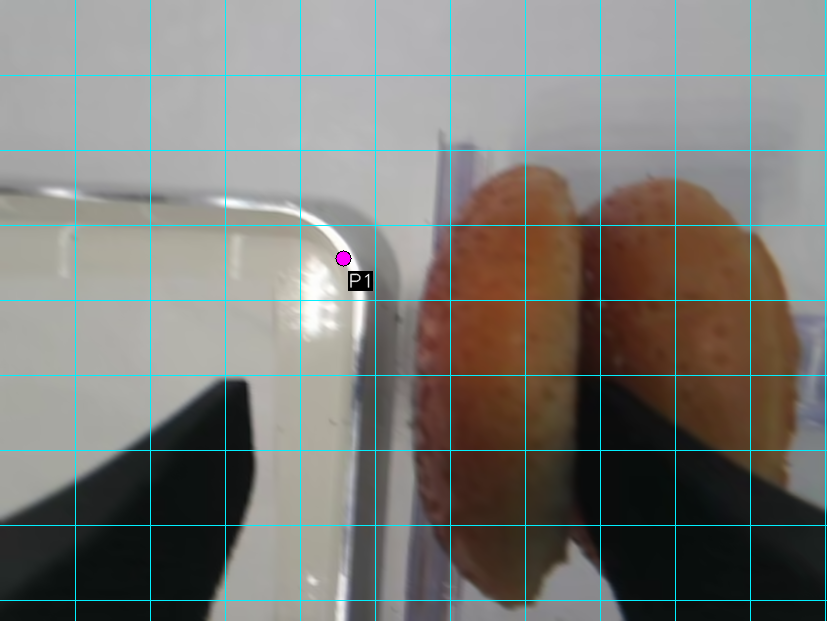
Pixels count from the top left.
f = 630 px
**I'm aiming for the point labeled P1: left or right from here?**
left

